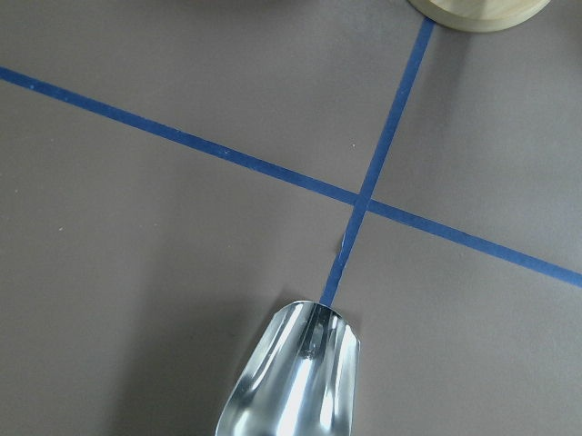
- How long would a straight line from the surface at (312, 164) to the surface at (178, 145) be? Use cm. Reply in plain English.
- A straight line from the surface at (312, 164) to the surface at (178, 145) would be 11.0 cm long.
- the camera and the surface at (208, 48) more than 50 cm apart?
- no
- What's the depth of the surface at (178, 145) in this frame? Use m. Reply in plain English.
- The distance between the lens and the surface at (178, 145) is 0.343 m.
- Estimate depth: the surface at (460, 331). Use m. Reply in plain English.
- The surface at (460, 331) is at a depth of 0.341 m.
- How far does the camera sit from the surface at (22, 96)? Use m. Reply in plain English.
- From where the picture was taken, the surface at (22, 96) is about 0.344 m away.
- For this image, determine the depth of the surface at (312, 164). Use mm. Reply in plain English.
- The surface at (312, 164) sits 342 mm from the camera.
